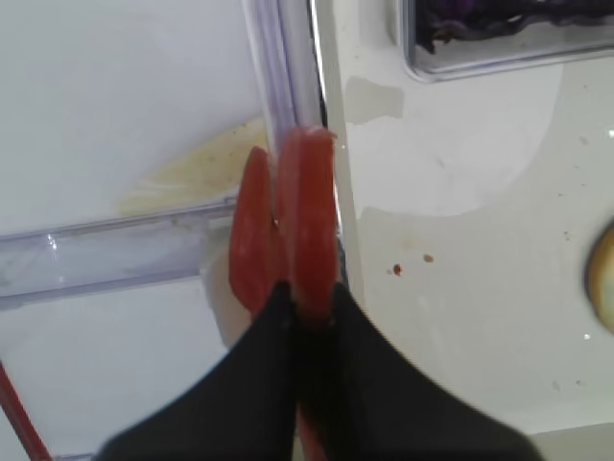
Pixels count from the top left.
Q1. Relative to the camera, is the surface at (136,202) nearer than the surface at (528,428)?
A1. Yes.

